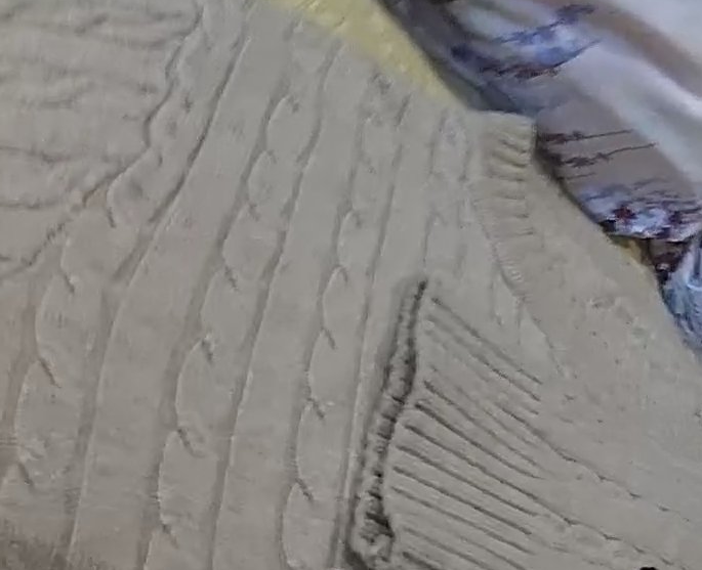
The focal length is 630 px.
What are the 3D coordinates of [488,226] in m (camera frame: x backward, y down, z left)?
(-0.199, -0.019, -0.043)

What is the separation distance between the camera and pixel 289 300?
13.9 cm

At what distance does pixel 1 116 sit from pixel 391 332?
105 mm

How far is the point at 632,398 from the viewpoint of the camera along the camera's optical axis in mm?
225

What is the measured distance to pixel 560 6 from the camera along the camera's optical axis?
0.638ft

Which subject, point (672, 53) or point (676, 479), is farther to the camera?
point (676, 479)

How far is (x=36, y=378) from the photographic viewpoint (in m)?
0.094

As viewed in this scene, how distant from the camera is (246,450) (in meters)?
0.117

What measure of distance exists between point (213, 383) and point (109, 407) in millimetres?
23

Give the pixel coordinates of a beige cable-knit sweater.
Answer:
(112,339)

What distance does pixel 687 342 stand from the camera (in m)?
0.283

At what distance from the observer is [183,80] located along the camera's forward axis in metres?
0.141

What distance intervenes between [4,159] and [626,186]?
22.9cm

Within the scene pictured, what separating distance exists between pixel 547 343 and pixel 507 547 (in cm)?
7.3

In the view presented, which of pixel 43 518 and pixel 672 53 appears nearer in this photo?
pixel 43 518

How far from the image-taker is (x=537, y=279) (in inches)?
8.21

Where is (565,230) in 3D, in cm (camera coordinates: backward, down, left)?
(-23.9, -2.3, -8.3)
